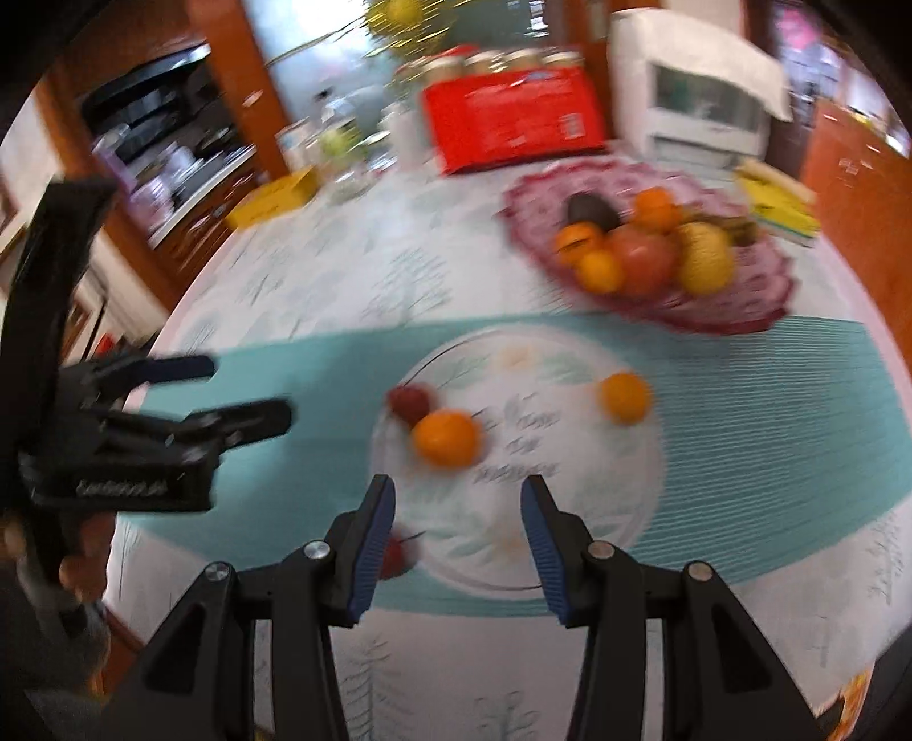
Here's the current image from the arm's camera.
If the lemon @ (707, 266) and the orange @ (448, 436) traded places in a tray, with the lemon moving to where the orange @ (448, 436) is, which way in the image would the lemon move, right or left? left
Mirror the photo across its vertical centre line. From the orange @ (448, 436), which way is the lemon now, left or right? left
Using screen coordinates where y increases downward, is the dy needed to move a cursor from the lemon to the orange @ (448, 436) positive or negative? positive
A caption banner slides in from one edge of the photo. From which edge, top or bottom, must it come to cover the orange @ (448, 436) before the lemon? bottom
